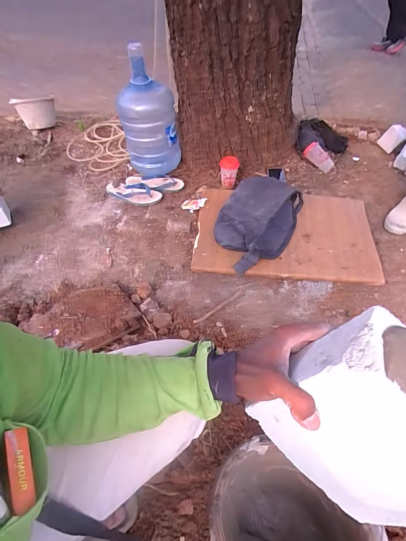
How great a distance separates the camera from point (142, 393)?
0.35m

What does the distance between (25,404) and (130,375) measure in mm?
108

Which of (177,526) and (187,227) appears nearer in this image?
(177,526)

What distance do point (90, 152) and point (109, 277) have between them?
0.96 m

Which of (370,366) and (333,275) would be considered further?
(333,275)

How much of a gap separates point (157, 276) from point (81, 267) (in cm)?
31.9

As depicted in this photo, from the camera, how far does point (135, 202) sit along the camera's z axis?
1.43m

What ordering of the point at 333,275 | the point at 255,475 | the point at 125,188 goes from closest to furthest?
the point at 255,475 → the point at 333,275 → the point at 125,188

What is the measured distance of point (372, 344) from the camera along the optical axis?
262mm

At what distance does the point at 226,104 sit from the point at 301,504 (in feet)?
4.26

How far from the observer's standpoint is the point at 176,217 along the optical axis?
1.33 m

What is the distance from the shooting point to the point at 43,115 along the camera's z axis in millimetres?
1998

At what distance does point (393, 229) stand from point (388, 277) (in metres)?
0.23

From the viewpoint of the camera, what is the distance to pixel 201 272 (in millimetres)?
1186

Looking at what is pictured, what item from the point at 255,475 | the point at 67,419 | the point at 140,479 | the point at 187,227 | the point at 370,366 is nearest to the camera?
the point at 370,366

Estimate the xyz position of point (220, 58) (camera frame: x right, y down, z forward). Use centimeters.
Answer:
(6.3, -77.7, 112.5)

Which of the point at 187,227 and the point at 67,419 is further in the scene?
the point at 187,227

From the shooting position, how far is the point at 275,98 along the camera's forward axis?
129.5cm

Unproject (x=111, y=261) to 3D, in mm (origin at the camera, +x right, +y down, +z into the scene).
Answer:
(-370, -35, 1240)

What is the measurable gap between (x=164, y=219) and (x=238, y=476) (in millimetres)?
997

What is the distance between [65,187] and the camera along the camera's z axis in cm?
157.3

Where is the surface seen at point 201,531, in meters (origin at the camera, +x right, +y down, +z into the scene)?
(-0.004, 0.500, 0.589)

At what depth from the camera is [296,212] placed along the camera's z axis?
50.22 inches
